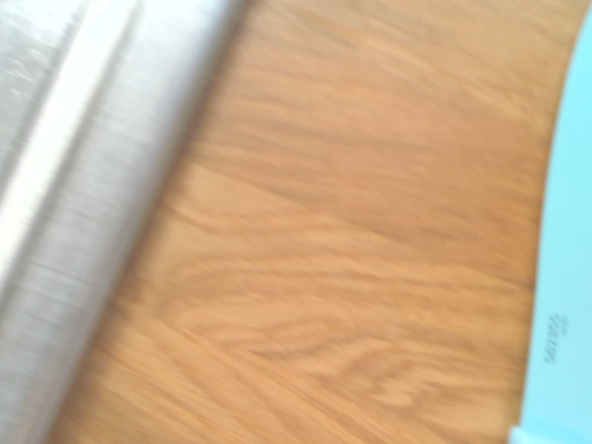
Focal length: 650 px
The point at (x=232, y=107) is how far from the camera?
The estimated depth of the point at (x=232, y=107) from the camera is 19.3 centimetres.

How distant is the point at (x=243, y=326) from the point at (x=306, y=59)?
The point at (x=306, y=59) and the point at (x=243, y=326) are 8.1 centimetres apart.

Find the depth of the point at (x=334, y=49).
In this image, the depth of the point at (x=334, y=49) is roughly 19.3 centimetres.

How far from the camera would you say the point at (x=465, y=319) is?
From where the picture was taken, the point at (x=465, y=319) is about 19.5 centimetres away.

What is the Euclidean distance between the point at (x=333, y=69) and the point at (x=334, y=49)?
A straight line from the point at (x=333, y=69) to the point at (x=334, y=49) would be 0.6 centimetres long.

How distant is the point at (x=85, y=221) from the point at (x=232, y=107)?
Measured in 3D, the distance from the point at (x=232, y=107) to the point at (x=85, y=221) is 5.3 centimetres.

